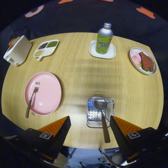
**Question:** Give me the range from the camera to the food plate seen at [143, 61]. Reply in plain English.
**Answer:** The depth of the food plate seen at [143, 61] is 11.9 in.

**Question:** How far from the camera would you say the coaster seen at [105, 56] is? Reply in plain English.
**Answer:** In this image, the depth of the coaster seen at [105, 56] is roughly 13.5 in.

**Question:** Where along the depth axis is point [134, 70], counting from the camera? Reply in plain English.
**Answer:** The camera is separated from point [134, 70] by 12.5 in.

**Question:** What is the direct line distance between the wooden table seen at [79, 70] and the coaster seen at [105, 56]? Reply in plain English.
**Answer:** The distance of the wooden table seen at [79, 70] from the coaster seen at [105, 56] is about 6.0 in.

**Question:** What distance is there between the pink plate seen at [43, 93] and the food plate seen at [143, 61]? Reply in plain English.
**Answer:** Measured in 3D, the distance from the pink plate seen at [43, 93] to the food plate seen at [143, 61] is 20.9 in.

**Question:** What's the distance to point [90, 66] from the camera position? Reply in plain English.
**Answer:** Seen from the camera, point [90, 66] lies at a depth of 13.2 in.

